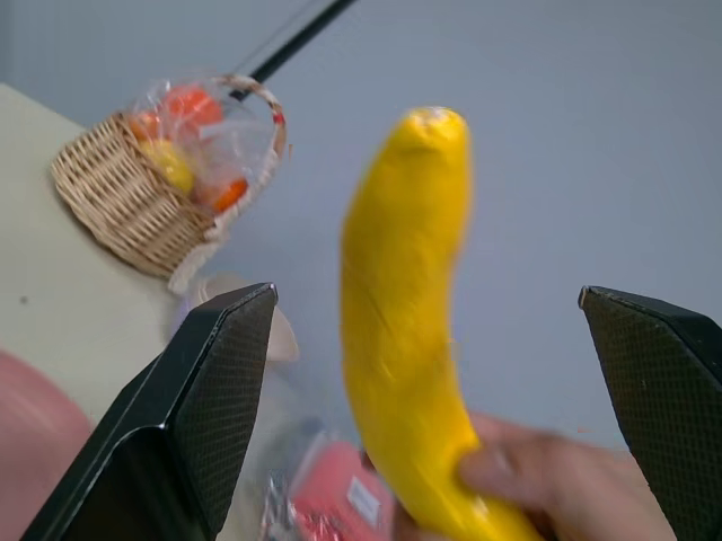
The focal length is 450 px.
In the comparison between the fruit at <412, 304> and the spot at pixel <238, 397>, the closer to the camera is the spot at pixel <238, 397>.
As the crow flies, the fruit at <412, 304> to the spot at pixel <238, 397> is 53 millimeters.
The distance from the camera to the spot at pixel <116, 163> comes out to 490 millimeters.
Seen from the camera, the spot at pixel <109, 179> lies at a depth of 486 millimeters.
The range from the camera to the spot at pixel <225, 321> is 75 millimeters.
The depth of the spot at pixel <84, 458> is 55 millimeters.
